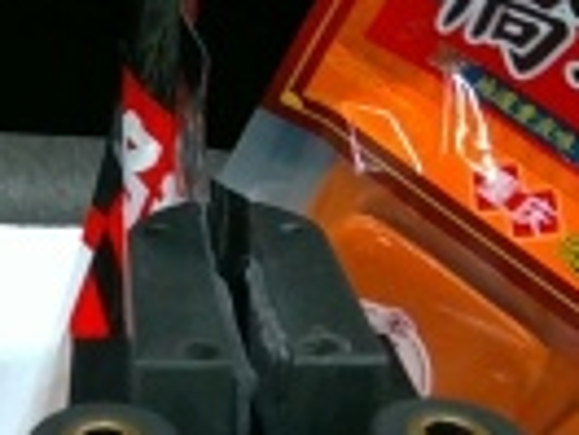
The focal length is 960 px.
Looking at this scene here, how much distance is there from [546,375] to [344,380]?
6.23 inches

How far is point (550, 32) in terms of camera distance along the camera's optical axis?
0.214m

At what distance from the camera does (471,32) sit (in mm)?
220

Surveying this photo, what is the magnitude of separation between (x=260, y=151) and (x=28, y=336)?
0.600 ft

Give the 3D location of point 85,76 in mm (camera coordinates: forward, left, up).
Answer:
(1237, 271, 186)

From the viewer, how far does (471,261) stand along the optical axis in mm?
228

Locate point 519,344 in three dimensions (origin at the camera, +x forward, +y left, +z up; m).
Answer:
(0.227, -0.051, -0.029)

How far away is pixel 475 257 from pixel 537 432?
0.042 m

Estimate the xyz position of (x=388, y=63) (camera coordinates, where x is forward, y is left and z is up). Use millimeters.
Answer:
(227, -22, 36)

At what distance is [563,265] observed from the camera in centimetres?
22.4

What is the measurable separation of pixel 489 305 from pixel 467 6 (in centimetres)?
6.7

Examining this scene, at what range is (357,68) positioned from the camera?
22.9cm

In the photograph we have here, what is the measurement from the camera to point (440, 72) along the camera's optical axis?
0.225 metres

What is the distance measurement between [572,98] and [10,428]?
17.6 centimetres

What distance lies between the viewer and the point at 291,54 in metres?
0.232

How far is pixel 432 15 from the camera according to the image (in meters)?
0.221

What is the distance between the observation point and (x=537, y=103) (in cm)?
22.1
